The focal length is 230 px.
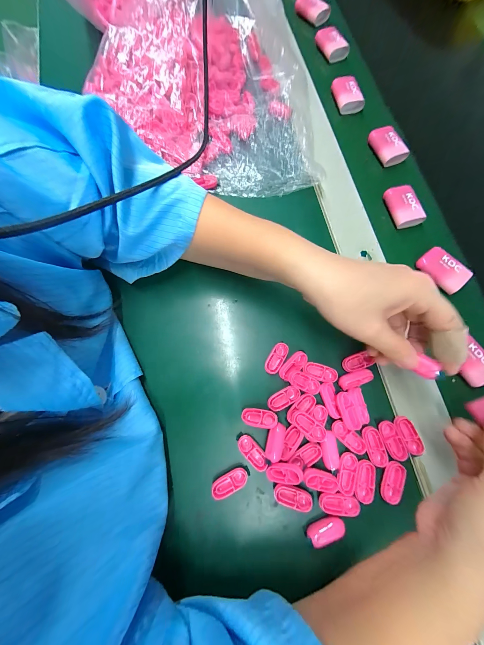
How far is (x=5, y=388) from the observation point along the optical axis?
0.14 m

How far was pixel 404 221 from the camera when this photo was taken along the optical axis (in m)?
0.28

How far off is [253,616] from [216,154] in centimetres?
44.3

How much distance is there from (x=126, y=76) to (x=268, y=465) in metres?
0.48

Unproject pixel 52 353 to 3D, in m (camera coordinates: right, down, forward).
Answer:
(-0.139, 0.023, 0.170)

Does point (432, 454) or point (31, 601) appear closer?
point (31, 601)

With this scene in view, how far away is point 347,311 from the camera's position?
166mm

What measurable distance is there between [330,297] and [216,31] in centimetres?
43.2

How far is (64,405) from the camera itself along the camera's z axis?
0.17 m

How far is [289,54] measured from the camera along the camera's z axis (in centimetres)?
27.7

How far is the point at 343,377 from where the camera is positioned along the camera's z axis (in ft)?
0.76

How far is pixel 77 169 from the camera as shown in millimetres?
168

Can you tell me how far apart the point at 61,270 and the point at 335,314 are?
0.21 meters

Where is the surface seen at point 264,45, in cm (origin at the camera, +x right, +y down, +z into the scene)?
(2.5, -31.2, 26.1)

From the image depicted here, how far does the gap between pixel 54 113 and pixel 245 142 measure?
19.9 cm

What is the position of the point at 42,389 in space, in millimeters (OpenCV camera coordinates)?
(-138, 47, 161)

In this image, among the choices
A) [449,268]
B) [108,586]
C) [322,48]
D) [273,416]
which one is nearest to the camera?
[108,586]

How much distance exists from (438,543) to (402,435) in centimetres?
8.1

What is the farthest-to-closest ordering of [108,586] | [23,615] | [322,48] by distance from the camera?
[322,48] → [108,586] → [23,615]

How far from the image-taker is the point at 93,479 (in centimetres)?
16.9

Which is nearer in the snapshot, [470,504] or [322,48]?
[470,504]

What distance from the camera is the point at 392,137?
29.8 cm

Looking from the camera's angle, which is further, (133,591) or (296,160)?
(296,160)
